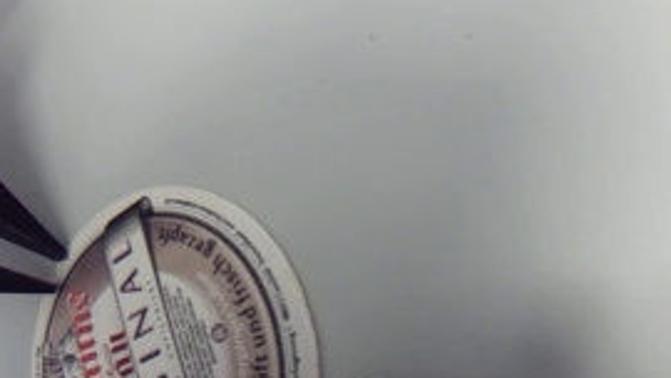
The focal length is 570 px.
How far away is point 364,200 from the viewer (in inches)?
4.87

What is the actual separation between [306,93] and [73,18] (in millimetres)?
109

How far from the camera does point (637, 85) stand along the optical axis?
0.104m

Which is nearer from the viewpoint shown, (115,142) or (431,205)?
(431,205)

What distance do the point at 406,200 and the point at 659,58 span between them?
0.064 m

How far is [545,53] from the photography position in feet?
0.374

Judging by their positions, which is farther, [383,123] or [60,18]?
[60,18]

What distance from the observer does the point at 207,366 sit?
0.426 feet

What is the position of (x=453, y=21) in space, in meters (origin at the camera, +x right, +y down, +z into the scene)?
(0.028, -0.038, 0.124)

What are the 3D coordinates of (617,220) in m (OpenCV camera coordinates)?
(0.055, 0.005, 0.101)

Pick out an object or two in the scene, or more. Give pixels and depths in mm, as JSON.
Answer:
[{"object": "coaster", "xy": [182, 366], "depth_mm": 133}]

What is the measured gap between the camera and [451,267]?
0.369 feet

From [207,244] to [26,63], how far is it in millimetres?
123

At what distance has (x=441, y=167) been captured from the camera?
0.118 metres

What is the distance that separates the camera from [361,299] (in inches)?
4.67

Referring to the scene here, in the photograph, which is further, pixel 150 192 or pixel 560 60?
pixel 150 192

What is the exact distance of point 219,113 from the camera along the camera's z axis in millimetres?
146

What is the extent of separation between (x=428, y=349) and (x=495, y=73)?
59 millimetres
